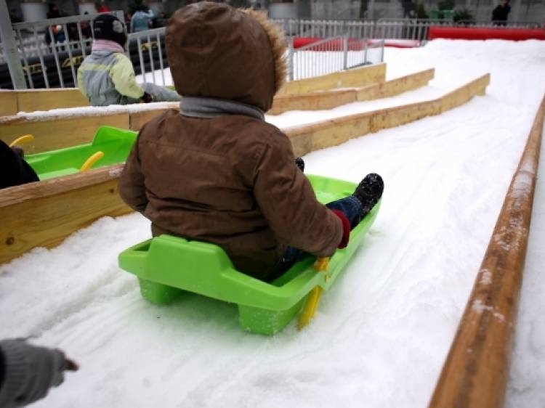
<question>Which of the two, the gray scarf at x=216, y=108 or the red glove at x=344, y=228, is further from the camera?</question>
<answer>red glove</answer>
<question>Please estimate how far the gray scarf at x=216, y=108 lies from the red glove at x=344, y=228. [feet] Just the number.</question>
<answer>1.4</answer>
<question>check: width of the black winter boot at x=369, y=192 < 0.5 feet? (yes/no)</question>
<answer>Yes</answer>
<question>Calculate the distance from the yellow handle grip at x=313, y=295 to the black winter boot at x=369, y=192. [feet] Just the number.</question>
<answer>1.5</answer>
